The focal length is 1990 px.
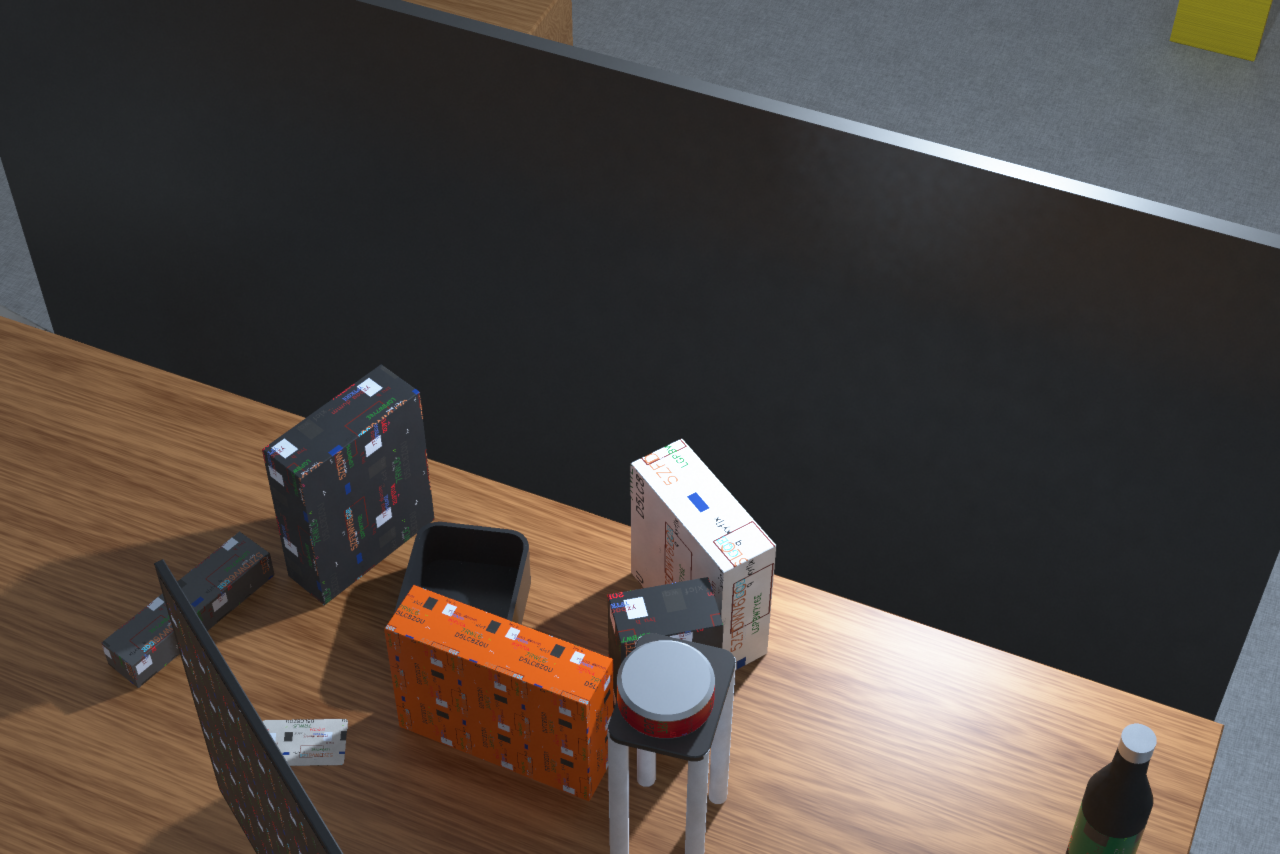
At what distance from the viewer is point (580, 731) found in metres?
1.854

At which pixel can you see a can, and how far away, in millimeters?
[665,689], 1712 millimeters

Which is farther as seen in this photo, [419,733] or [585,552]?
[585,552]

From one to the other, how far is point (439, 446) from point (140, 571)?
2.173ft

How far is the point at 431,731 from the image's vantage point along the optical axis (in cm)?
197.6

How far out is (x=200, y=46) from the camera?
2.357m

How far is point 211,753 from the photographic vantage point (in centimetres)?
175.8

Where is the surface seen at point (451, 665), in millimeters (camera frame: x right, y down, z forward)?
(-177, 224, 1870)

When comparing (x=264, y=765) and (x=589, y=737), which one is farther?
(x=589, y=737)

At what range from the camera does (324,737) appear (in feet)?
6.524

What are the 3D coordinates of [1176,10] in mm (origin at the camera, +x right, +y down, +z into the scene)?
(1075, -835, 3986)

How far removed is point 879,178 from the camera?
2075mm

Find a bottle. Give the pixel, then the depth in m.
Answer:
(1117, 799), 1.755 m

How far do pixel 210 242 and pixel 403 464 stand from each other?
68.7 centimetres

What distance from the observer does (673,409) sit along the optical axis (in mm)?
2470

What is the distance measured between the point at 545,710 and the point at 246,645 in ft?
1.264

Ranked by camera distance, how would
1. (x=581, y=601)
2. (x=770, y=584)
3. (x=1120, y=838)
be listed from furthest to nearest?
(x=581, y=601)
(x=770, y=584)
(x=1120, y=838)

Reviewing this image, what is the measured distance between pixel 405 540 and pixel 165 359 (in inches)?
33.19

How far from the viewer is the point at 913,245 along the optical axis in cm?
212.1
